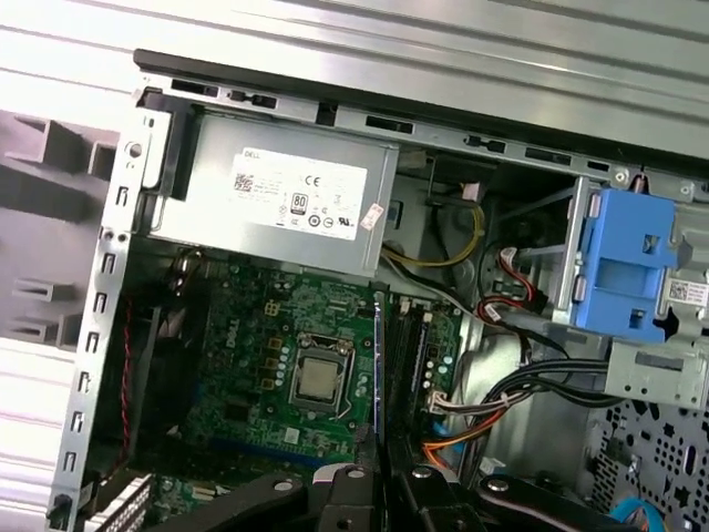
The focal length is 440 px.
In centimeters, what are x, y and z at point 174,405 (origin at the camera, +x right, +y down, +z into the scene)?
(-12.7, 9.4, 31.0)

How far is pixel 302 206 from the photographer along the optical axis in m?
0.255

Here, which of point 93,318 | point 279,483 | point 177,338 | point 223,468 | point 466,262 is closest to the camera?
point 279,483

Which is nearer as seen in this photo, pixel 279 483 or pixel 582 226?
pixel 279 483

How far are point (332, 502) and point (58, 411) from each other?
0.421 metres

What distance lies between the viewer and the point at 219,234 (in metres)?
0.254

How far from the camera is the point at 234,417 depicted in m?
0.391

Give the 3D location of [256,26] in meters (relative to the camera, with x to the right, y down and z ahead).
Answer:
(-0.092, -0.233, 0.413)

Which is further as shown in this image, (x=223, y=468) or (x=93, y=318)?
(x=223, y=468)

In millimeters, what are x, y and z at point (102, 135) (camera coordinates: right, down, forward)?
(-233, -127, 405)

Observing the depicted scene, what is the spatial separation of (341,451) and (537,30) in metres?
0.436

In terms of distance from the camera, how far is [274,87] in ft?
0.790

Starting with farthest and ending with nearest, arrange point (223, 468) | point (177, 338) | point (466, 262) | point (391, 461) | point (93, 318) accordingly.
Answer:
point (466, 262) → point (223, 468) → point (177, 338) → point (93, 318) → point (391, 461)

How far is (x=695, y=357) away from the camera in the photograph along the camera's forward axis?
0.252 metres

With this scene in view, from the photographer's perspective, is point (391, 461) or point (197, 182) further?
point (197, 182)

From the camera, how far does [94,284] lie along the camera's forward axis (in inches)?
9.40

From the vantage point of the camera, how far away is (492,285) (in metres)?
0.400

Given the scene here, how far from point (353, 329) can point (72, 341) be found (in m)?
0.241

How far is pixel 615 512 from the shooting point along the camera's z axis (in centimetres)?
29.6

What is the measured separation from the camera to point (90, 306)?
0.781ft

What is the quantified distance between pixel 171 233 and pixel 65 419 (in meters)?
0.116

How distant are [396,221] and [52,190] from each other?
293mm

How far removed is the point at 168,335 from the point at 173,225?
0.268 ft
